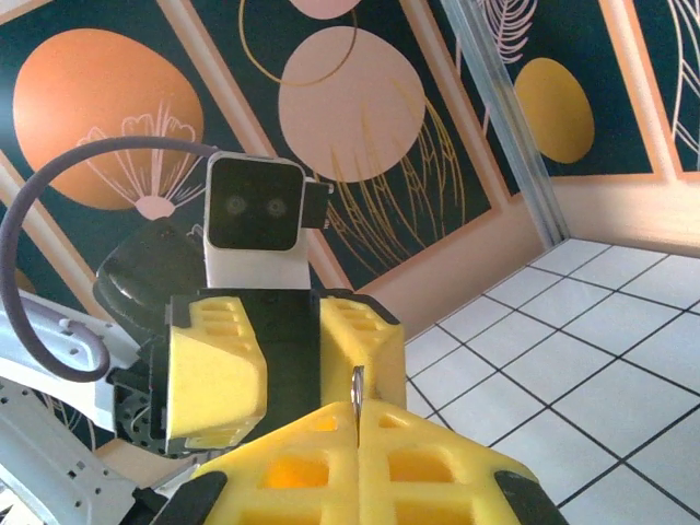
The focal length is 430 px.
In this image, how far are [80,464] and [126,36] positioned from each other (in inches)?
22.91

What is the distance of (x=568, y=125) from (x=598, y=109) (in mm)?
70

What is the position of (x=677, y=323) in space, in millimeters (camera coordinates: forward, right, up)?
(488, 374, -64)

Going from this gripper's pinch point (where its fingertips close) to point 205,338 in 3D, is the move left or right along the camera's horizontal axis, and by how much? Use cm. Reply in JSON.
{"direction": "left", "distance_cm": 4.6}

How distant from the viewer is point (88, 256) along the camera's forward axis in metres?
0.68

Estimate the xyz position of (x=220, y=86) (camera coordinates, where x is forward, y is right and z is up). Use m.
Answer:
(0.681, -0.205, 0.285)

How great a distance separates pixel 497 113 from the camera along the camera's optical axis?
777 mm

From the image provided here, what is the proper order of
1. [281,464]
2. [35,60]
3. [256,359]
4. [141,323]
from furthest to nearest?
[35,60] > [141,323] > [256,359] > [281,464]

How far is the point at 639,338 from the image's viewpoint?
0.50 m

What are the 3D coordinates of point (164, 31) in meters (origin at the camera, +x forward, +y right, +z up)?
(0.647, -0.280, 0.357)

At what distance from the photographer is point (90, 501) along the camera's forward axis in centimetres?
40.9

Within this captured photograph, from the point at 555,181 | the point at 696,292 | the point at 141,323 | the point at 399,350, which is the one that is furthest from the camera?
the point at 555,181

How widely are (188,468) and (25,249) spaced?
1.459ft

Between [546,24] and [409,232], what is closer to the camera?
[546,24]

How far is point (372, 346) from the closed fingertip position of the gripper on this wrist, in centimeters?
4.9

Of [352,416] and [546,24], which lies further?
[546,24]

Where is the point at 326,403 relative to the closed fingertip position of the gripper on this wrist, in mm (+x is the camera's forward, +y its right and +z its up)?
(83, -12, -21)

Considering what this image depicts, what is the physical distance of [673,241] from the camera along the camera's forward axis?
620mm

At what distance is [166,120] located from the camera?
0.67 meters

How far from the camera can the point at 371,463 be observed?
0.07 metres

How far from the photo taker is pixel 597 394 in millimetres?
457

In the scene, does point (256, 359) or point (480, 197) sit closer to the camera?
point (256, 359)

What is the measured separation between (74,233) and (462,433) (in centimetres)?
63.4

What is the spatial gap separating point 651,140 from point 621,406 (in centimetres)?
36.0

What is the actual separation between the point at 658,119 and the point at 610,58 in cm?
10.1

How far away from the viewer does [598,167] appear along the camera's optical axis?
0.68 meters

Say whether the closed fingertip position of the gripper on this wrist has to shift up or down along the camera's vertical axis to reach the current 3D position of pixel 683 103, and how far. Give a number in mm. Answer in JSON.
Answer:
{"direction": "up", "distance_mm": 228}
